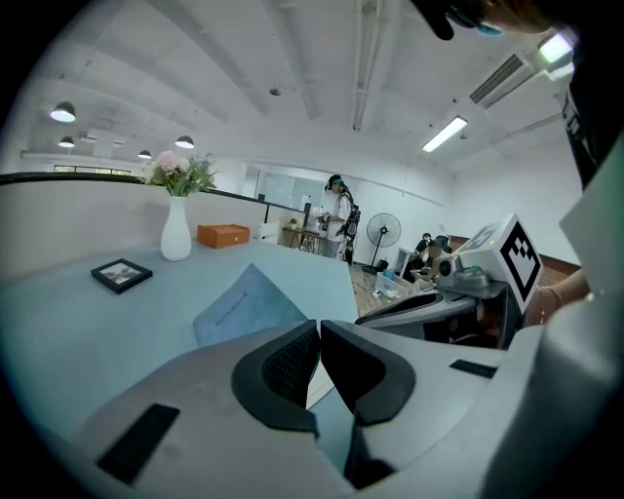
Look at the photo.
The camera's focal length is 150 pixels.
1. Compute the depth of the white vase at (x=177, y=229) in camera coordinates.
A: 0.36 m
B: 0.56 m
A
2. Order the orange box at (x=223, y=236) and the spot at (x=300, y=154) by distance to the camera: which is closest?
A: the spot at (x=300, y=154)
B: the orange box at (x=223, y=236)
B
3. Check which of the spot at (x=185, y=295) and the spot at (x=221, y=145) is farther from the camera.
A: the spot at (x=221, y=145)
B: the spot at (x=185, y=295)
A
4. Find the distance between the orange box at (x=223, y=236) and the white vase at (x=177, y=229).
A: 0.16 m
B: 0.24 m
B
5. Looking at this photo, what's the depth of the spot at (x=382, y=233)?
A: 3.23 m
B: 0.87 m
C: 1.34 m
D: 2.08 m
A
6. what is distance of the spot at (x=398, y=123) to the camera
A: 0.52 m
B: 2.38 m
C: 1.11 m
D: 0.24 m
B
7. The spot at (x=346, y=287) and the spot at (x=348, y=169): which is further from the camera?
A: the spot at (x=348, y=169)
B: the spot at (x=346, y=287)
A
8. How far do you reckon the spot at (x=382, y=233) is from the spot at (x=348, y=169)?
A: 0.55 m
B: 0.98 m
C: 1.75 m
C
